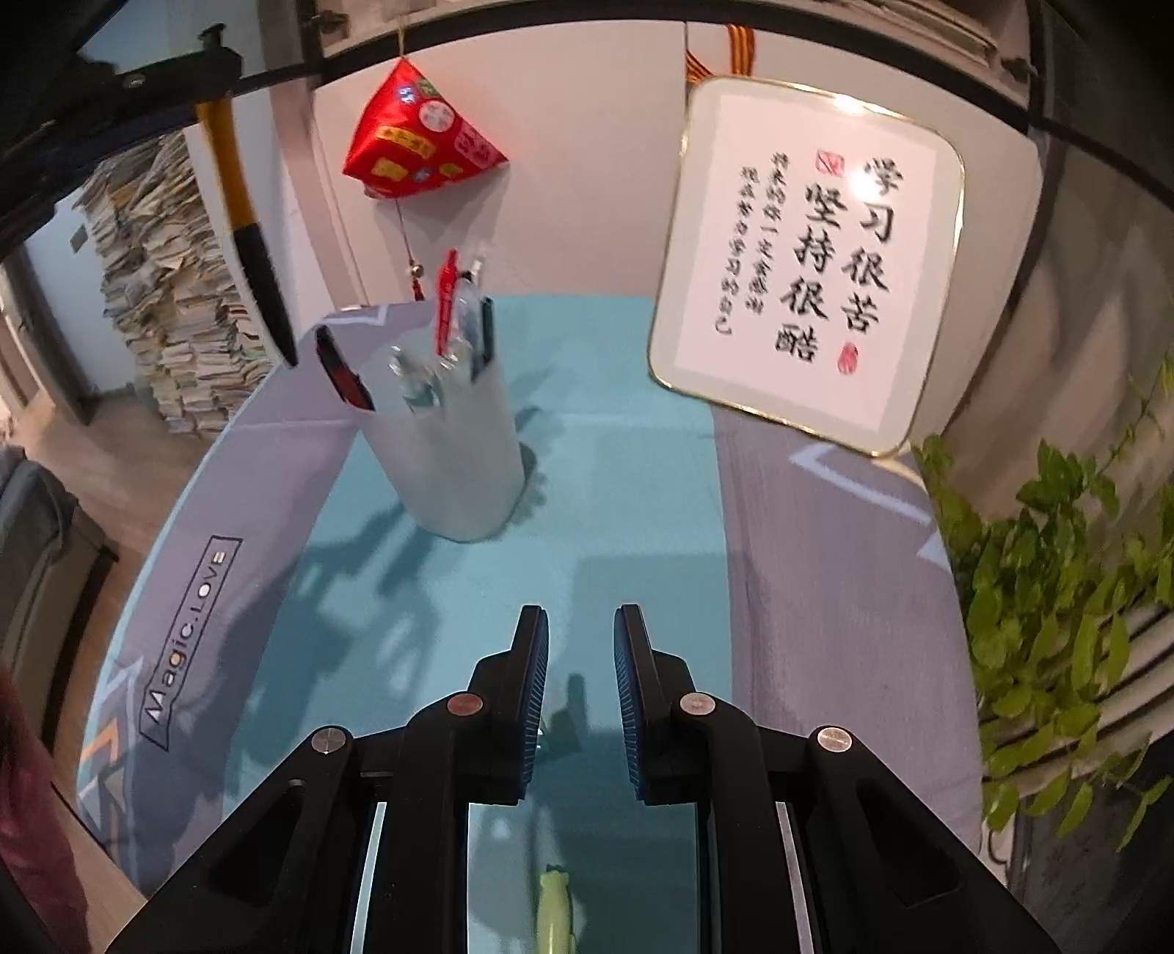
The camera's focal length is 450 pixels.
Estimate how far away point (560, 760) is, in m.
0.17
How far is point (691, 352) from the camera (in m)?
0.29
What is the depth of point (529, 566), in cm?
23.1
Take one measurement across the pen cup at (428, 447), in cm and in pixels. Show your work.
Actual span ≈ 6.8 cm
Edges: (378, 461), (514, 425)
Apparent span = √((514 − 378)² + (461 − 425)²) = 141 px
